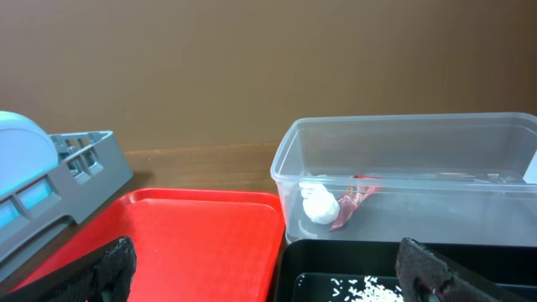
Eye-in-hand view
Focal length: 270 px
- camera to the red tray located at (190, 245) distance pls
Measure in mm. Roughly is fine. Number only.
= 366
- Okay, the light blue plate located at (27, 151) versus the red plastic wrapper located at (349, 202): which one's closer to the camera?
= red plastic wrapper
